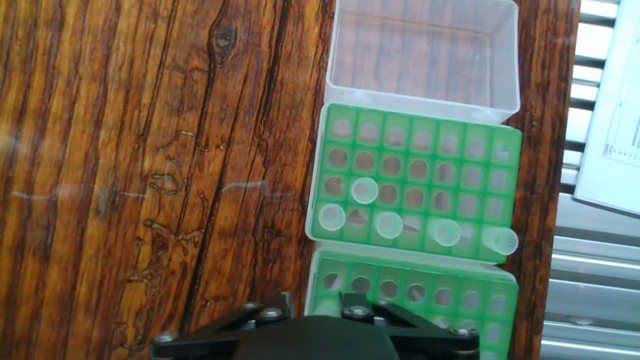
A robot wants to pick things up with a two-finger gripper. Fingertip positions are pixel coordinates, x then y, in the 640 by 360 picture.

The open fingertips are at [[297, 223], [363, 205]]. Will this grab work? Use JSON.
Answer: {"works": false, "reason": "blocked"}

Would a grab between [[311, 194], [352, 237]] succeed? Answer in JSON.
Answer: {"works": true}

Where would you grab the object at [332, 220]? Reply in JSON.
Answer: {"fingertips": [[318, 174], [346, 258]]}

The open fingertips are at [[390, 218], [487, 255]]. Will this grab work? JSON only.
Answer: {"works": false, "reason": "blocked"}

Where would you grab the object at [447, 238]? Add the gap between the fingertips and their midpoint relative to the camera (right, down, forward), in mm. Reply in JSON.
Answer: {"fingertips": [[435, 262], [447, 201]], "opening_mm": 37, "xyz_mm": [70, 33, 267]}

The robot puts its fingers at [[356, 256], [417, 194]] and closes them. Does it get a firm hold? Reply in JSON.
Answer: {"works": true}

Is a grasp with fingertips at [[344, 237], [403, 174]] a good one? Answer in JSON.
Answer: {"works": false, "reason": "slips"}

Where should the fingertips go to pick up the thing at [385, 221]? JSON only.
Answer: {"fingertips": [[360, 230], [411, 218]]}

